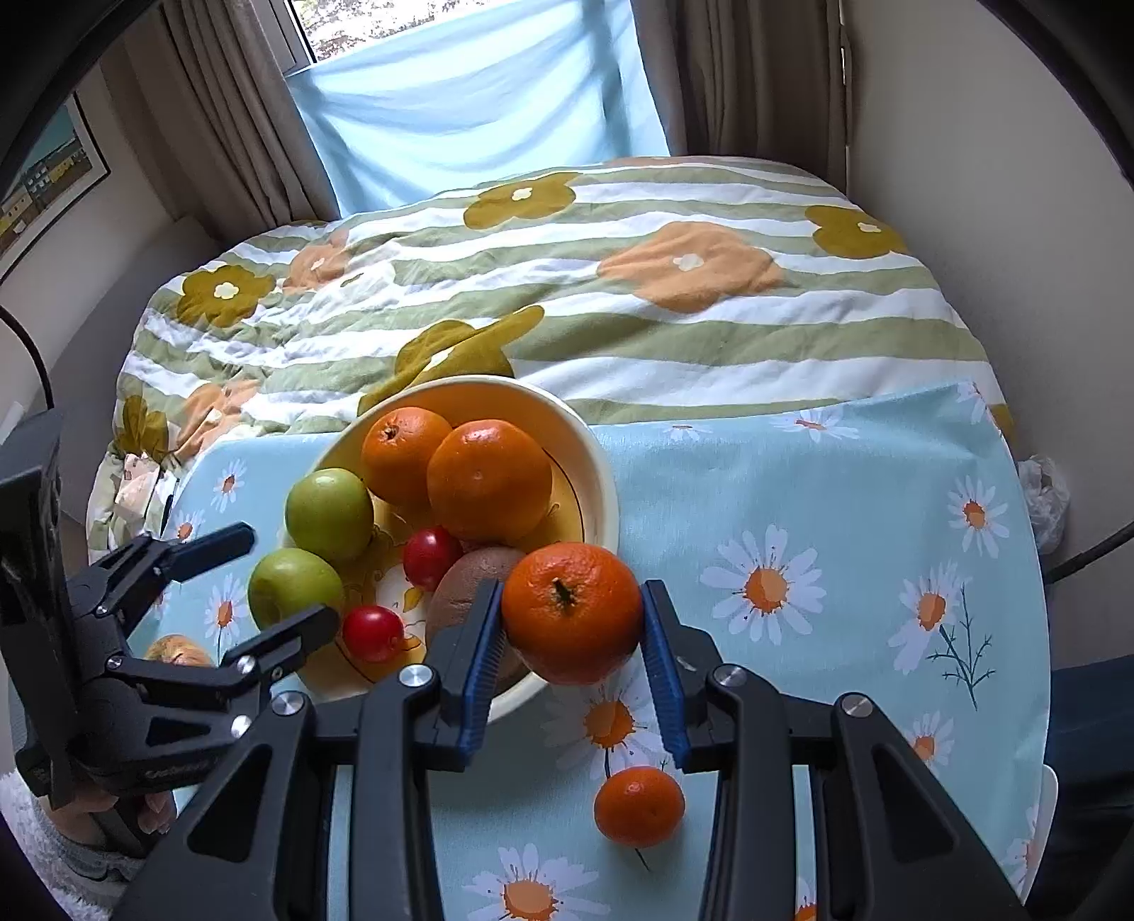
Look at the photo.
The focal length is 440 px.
Q: Which of the striped flowered quilt at (675, 285) and the mandarin at (573, 599) is the camera farther from?
A: The striped flowered quilt.
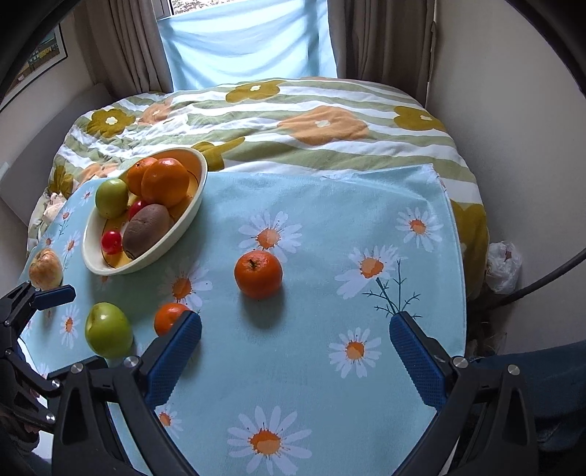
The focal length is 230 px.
Q: Which of the tangerine at (135, 174) and the blue daisy cloth at (293, 382) is the camera farther from?
A: The tangerine.
